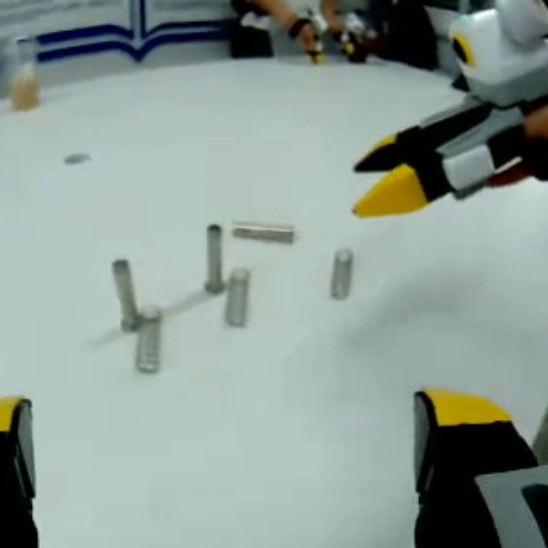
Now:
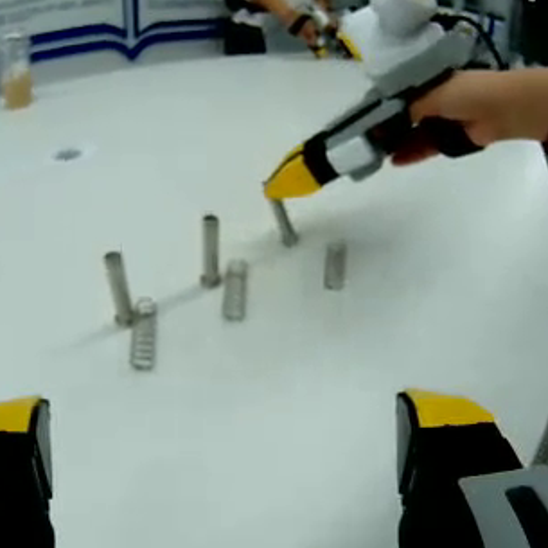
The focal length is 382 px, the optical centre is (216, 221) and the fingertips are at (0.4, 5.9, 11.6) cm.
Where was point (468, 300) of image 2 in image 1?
[472, 310]
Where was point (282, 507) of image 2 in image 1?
[285, 508]
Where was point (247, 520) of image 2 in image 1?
[248, 519]
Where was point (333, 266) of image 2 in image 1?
[340, 276]
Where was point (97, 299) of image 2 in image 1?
[104, 305]
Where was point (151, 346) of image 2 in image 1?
[156, 350]
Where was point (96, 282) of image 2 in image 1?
[103, 289]
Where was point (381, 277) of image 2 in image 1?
[386, 287]
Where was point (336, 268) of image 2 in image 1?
[343, 278]
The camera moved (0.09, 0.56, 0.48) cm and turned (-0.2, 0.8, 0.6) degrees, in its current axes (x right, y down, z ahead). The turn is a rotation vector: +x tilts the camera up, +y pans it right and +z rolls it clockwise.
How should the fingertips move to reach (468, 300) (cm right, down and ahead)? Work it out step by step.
Same point in image 1: (472, 310)
Lens distortion: too large to triangulate
Estimated depth ~ 26.5 cm
Right of the camera ~ 21.2 cm
Down from the camera ~ 6.7 cm
From the fingertips = (right, down, depth) - fingertips = (21.2, 6.7, 26.5) - (0.4, 5.9, 11.6) = (20.8, 0.8, 14.9) cm
Would the fingertips close on that exact spot? no
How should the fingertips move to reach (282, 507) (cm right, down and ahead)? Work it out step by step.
Same point in image 1: (285, 508)
Lens distortion: too large to triangulate
Estimated depth ~ 14.8 cm
Right of the camera ~ 3.3 cm
Down from the camera ~ 14.2 cm
From the fingertips = (right, down, depth) - fingertips = (3.3, 14.2, 14.8) - (0.4, 5.9, 11.6) = (2.9, 8.3, 3.2) cm
Would the fingertips close on that exact spot? no
